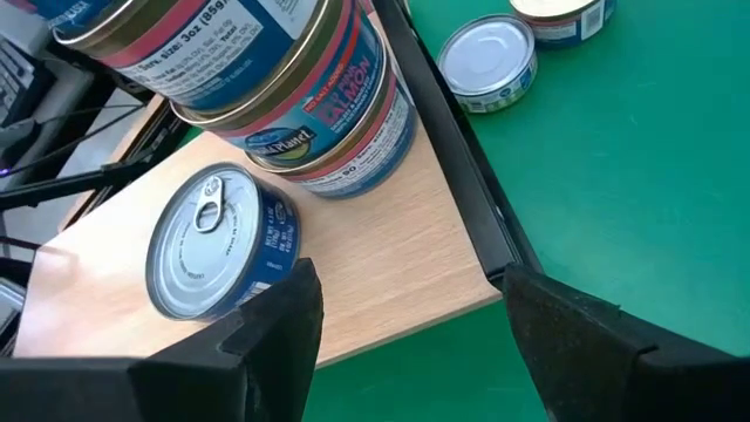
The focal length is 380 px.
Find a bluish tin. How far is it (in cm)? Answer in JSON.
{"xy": [199, 48], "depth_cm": 10.7}
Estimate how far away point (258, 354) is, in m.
0.064
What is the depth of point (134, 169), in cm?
56.9
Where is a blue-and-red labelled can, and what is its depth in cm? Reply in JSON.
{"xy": [298, 118], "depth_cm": 13.8}
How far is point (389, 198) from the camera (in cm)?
18.8
